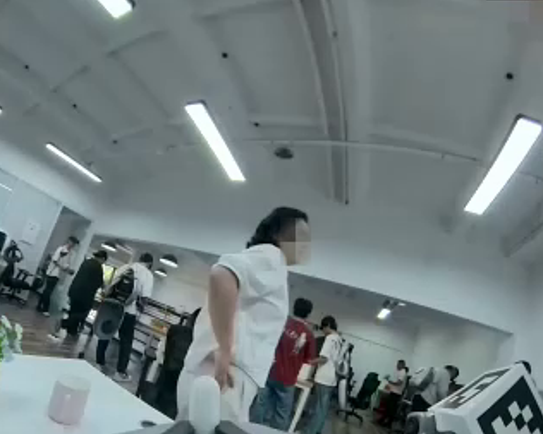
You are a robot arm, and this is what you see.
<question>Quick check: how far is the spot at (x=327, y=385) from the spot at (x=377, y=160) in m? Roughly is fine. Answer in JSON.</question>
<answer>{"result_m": 2.8}</answer>
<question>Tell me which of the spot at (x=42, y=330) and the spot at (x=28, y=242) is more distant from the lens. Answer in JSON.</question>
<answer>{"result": "spot at (x=28, y=242)"}</answer>
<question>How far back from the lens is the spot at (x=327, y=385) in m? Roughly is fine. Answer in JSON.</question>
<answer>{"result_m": 2.7}</answer>
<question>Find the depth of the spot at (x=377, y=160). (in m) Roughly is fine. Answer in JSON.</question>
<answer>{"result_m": 3.5}</answer>
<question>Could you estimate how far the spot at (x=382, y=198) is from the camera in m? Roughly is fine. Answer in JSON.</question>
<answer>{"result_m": 4.1}</answer>
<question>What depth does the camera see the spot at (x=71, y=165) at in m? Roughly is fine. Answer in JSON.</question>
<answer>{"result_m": 4.9}</answer>
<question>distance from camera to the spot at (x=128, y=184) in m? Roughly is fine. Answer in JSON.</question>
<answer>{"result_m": 5.6}</answer>
